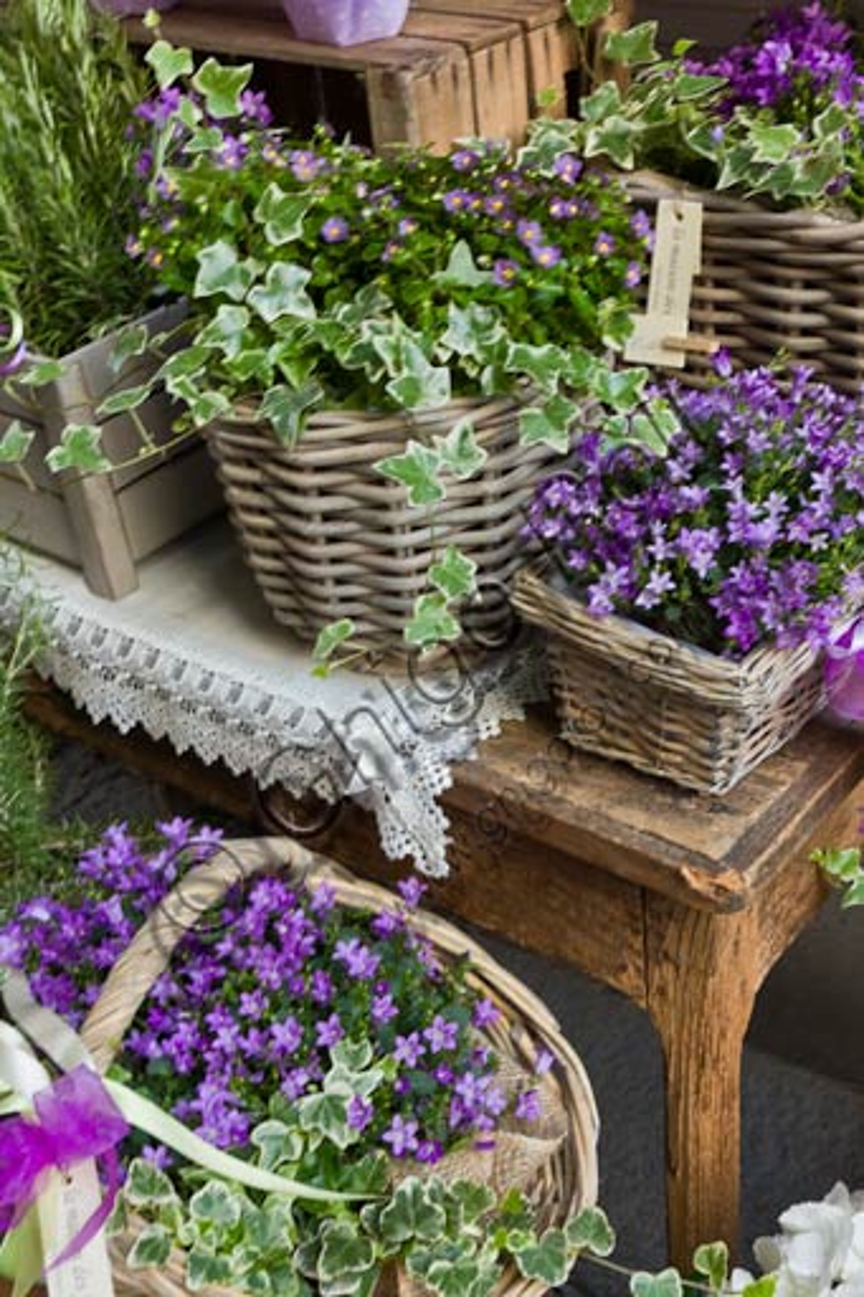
Input: Report the depth value at the plant in basket at (x=378, y=350). Answer in metres.
Output: approximately 1.61 m
Input: Which is farther away in this picture, the plant tag at (x=670, y=287) or the basket handle at (x=178, y=925)?
Output: the plant tag
Input: What's the camera's distance to the wicker basket at (x=371, y=518), in metres?
Output: approximately 1.68 m
Input: At what distance from the camera does the spot at pixel (x=366, y=1095) appear, in metres?
Output: approximately 1.55 m
Input: Estimate depth: the spot at pixel (x=850, y=583). Answer in metres.
Output: approximately 1.61 m
Input: What's the camera depth reading for the spot at pixel (x=259, y=1103), in metres?
Output: approximately 1.57 m
